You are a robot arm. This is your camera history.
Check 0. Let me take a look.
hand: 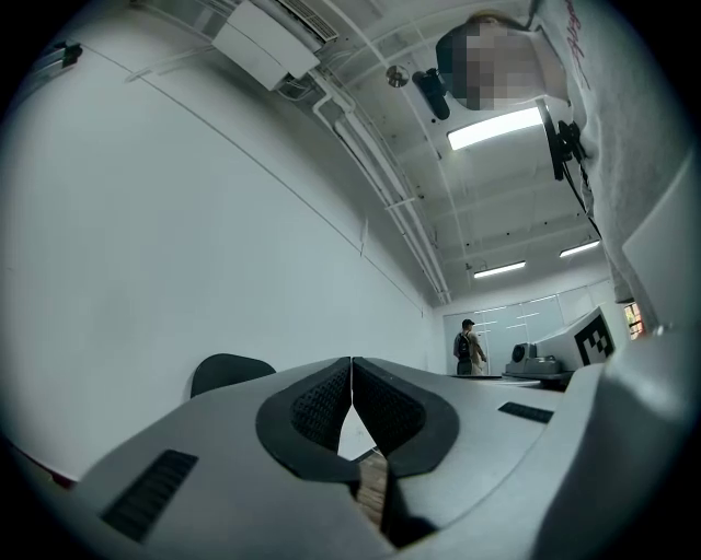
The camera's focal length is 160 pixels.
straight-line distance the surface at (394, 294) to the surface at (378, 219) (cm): 108
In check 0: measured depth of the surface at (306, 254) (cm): 114
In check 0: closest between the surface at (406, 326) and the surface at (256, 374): surface at (256, 374)
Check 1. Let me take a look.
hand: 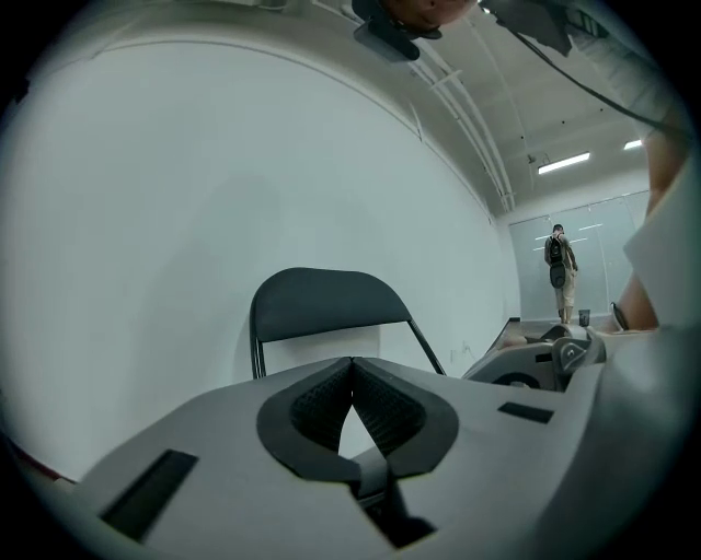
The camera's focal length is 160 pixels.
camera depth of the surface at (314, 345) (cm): 46
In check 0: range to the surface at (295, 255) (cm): 106
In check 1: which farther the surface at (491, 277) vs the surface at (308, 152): surface at (491, 277)
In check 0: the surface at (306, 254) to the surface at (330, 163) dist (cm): 115
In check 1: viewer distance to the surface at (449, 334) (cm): 93
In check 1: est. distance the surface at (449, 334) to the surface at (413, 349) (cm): 41
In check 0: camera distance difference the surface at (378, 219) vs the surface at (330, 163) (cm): 68
